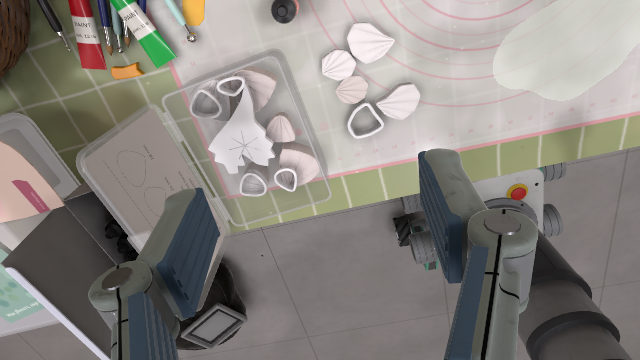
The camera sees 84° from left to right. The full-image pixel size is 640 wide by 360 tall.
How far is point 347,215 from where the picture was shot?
4.399 feet

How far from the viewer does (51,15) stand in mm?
313

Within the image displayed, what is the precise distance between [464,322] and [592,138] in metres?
0.41

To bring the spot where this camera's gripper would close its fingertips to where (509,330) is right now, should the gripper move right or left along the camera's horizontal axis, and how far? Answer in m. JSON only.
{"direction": "right", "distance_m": 0.039}

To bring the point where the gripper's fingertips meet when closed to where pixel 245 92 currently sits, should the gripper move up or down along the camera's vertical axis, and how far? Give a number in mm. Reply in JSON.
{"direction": "up", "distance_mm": 89}

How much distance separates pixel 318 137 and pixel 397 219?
0.97m

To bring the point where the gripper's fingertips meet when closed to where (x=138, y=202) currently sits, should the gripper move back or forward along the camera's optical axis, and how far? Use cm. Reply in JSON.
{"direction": "forward", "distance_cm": 12.0}

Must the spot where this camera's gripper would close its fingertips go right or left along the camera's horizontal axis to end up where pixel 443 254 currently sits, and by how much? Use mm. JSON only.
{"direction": "right", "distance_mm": 36}

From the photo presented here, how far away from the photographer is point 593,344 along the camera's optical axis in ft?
1.78

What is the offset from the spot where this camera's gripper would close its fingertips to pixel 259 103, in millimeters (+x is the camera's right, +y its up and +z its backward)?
(-54, 81, -206)

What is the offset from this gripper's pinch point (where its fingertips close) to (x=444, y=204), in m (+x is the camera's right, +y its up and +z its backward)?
(0.036, 0.003, 0.030)

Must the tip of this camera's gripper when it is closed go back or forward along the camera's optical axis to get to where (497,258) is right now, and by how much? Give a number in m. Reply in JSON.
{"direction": "back", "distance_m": 0.050}

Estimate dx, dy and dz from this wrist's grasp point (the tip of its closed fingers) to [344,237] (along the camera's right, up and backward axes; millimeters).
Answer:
(98, -215, -1266)

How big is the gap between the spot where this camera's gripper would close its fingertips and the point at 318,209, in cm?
29.7

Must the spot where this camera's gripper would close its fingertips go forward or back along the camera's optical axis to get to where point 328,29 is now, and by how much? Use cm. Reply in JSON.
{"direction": "forward", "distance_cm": 19.8}

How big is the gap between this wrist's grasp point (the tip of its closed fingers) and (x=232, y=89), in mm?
233

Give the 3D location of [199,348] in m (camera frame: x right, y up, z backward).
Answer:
(-0.511, -0.715, -1.514)

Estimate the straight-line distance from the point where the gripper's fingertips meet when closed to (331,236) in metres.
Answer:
1.28

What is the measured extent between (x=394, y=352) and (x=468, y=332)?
1898 millimetres

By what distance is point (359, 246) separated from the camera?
1.42 m
